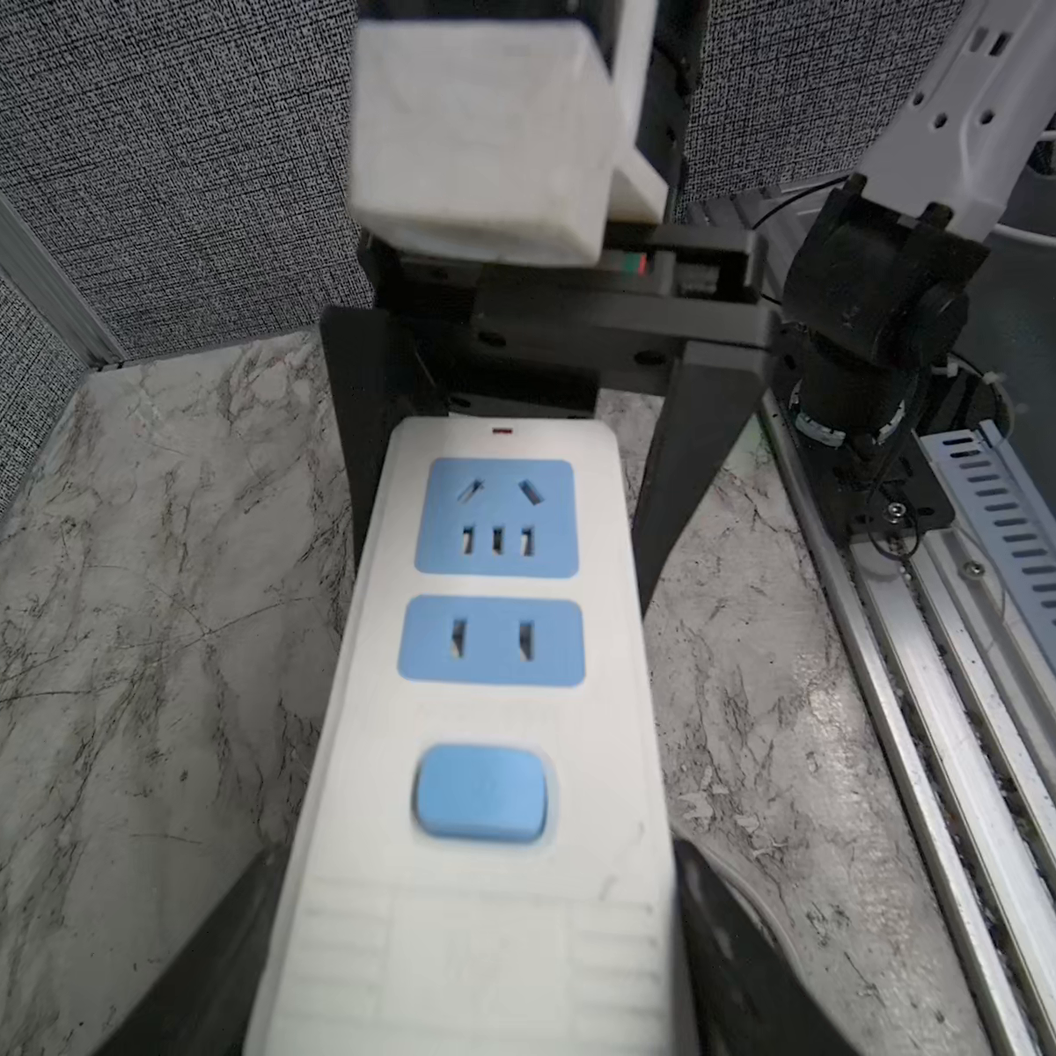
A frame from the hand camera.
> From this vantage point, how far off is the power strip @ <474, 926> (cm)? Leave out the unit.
8.2
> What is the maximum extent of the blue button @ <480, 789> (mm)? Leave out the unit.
20
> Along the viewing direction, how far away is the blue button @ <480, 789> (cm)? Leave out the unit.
9.3
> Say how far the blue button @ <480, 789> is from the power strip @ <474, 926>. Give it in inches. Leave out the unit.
0.7
